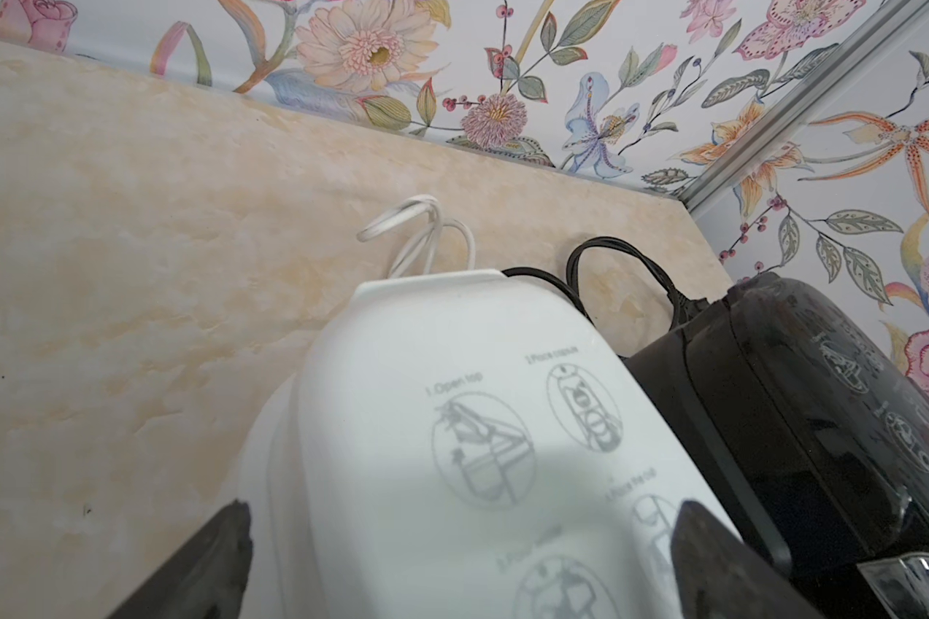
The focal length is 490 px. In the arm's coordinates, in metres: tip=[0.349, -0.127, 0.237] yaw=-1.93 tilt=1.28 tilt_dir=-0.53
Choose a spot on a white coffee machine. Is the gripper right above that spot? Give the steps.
White coffee machine: pixel (454, 421)
Going straight down, the gripper lands at: (465, 532)
Offset right in the picture ≈ -0.005 m
Offset up in the picture ≈ 0.018 m
Picture right, in the arm's axes = (cos(yaw), sin(yaw)) = (cos(-1.93), sin(-1.93)) = (-0.352, -0.936)
Picture up, in the arm's axes = (-sin(yaw), cos(yaw)) = (0.936, -0.352)
Move = offset right × picture right + offset up × picture up = -0.005 × (-0.352, -0.936) + 0.018 × (0.936, -0.352) = (0.019, -0.002) m
Goal = tip + move = (0.349, -0.127) + (0.019, -0.002) = (0.368, -0.129) m
Distance to move = √(0.019² + (-0.002)²) = 0.019 m
Lined up (within 0.02 m)? 0.019 < 0.02, so yes
